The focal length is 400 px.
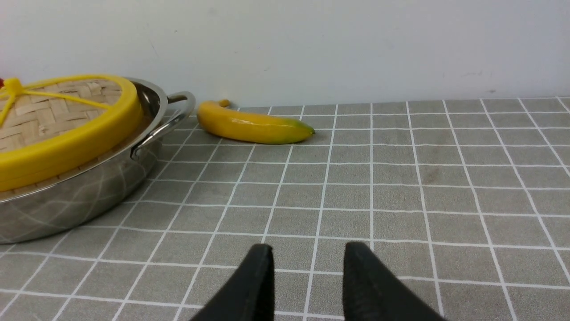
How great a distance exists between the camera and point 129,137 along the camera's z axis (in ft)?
1.365

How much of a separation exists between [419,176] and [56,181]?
1.141ft

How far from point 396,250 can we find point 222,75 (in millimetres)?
373

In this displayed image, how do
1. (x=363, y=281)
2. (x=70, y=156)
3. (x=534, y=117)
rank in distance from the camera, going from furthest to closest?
(x=534, y=117)
(x=70, y=156)
(x=363, y=281)

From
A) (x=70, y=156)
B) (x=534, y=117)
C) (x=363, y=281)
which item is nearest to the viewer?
(x=363, y=281)

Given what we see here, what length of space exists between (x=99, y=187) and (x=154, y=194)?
0.256 ft

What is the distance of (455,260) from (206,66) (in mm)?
425

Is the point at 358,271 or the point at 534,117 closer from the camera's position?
the point at 358,271

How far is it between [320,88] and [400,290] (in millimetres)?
510

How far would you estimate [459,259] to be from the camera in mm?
324

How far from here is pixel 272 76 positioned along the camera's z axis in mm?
578

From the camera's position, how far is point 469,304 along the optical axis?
290 mm

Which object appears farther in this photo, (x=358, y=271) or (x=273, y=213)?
(x=273, y=213)

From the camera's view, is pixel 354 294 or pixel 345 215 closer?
pixel 354 294

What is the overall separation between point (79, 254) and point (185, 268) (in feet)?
0.370

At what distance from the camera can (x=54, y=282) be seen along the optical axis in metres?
0.358

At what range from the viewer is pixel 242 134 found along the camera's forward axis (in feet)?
1.661

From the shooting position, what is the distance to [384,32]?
1.697 feet

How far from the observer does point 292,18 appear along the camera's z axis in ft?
1.716

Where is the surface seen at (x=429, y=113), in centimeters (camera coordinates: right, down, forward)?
(17.8, -7.1, 52.8)

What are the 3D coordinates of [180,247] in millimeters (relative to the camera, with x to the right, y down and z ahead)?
(-105, 74, 376)

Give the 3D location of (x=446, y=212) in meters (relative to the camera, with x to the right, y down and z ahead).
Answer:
(0.140, 0.041, 0.371)

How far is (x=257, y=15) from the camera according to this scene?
52.8cm
